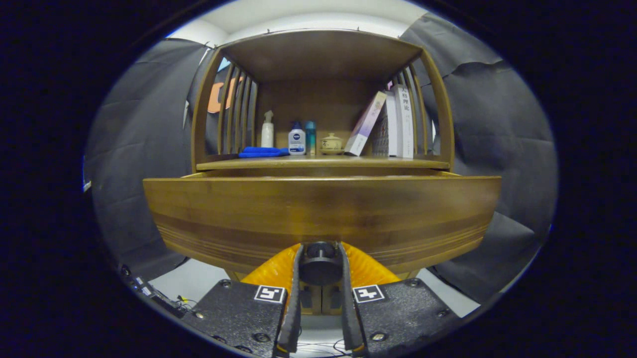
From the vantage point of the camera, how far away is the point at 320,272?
95mm

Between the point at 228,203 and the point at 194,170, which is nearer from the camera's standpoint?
the point at 228,203

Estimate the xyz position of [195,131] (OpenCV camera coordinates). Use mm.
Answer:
(-265, -119, 235)

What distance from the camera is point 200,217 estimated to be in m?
0.14

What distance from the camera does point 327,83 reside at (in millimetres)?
533

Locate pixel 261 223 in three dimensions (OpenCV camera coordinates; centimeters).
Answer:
(-5.8, 4.5, 13.7)

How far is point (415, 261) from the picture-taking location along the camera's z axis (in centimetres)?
15.1

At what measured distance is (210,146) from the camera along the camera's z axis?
2.785ft

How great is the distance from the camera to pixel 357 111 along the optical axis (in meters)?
0.56

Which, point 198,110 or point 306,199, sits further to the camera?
point 198,110

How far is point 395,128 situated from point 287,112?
15.61 inches

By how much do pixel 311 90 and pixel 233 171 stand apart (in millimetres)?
485

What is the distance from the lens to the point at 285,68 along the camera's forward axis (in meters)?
0.41

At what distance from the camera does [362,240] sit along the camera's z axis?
143 mm

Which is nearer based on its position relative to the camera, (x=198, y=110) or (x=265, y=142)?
(x=198, y=110)

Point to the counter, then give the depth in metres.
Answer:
(324, 162), 0.253 metres

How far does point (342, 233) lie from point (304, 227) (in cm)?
3.6

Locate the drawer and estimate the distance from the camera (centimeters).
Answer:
(321, 214), 13.6 centimeters

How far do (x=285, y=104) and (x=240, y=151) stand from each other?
0.920 feet
